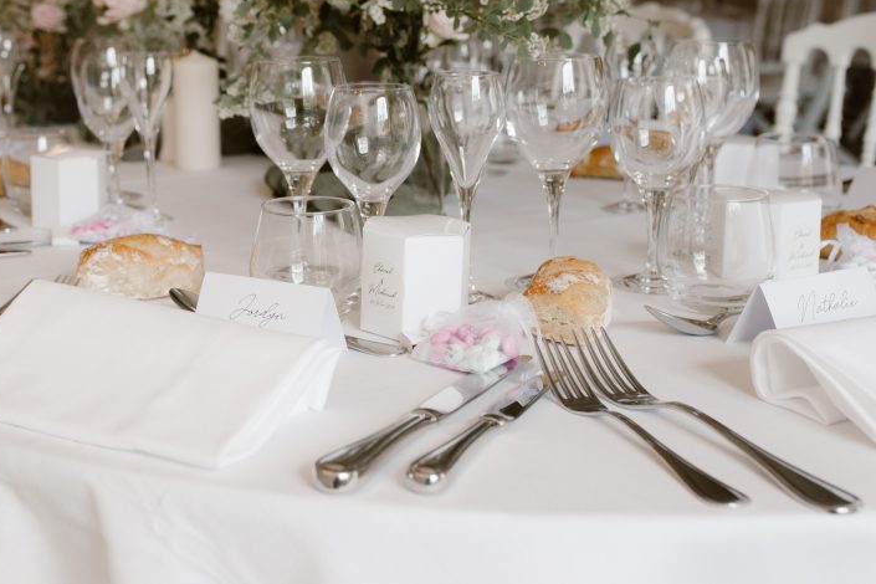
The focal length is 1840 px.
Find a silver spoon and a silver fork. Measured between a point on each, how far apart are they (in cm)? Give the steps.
Silver spoon: at (349, 341), depth ≈ 116.5 cm
Silver fork: at (640, 396), depth ≈ 106.1 cm
Difference across the image ≈ 16.3 cm
Depth difference = 116.5 - 106.1 = 10.4 cm
Total distance = √(difference across the image² + depth difference²) = √(16.3² + 10.4²) = 19.3 cm
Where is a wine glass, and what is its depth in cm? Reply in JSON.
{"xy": [466, 131], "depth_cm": 125.4}
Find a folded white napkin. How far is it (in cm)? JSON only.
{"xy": [136, 377], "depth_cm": 106.0}
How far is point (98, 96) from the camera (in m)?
1.618
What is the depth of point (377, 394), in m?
1.089
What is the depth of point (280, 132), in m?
1.357
